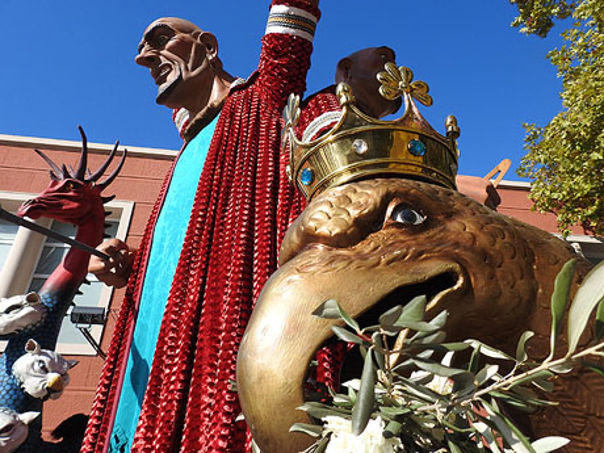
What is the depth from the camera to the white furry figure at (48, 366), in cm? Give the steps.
Opposite edges: (14, 361), (66, 387)
Real size across the view ≈ 20.5 cm
Size in the image = √((66 - 14)² + (387 - 361)²) = 58 px
Focal length ≈ 460 px
Distance = focal length · real size / size in the image = 460 · 20.5 / 58 = 162.6 cm
